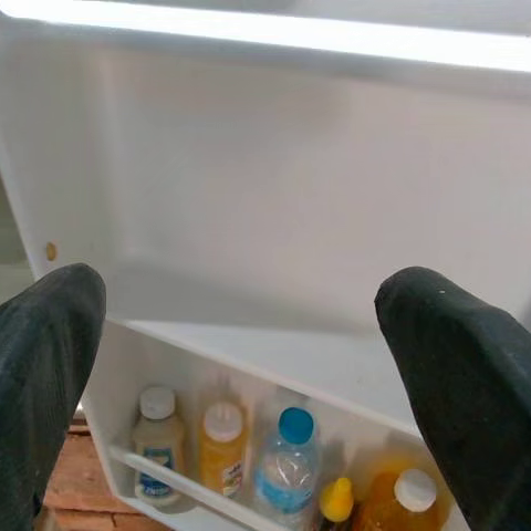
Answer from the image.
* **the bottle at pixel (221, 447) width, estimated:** 47 millimetres
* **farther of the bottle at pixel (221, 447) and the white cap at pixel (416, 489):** The bottle
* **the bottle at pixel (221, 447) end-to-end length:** 96 millimetres
